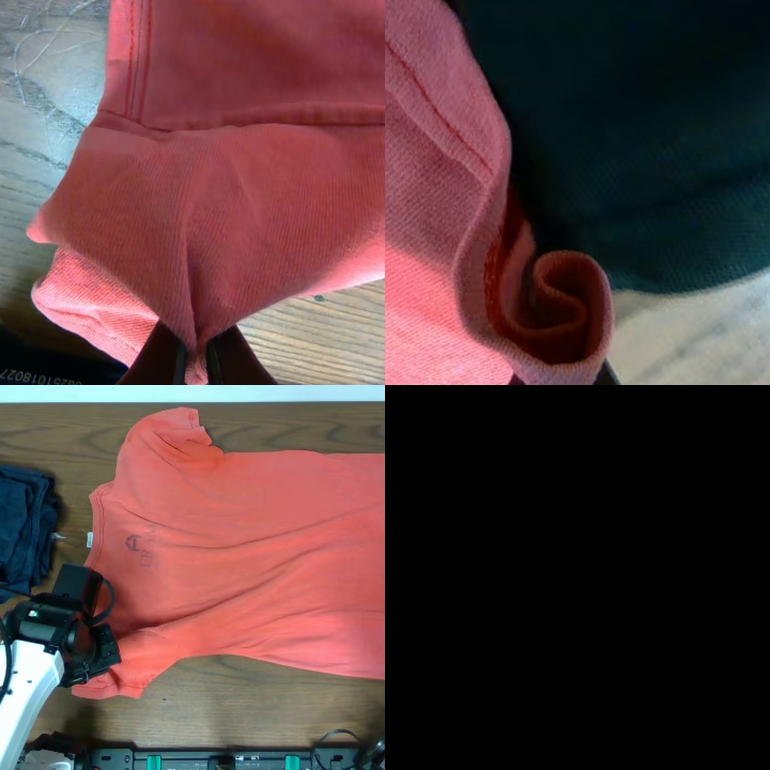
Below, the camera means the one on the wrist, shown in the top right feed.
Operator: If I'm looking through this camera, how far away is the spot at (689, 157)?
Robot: Close to 6.8 centimetres.
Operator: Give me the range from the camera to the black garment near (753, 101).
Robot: Estimated at 6.3 centimetres.
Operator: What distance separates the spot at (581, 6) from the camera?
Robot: 6.4 centimetres, roughly.
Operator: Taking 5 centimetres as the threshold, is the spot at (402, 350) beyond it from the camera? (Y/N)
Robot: Y
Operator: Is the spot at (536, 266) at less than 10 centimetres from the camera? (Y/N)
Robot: Y
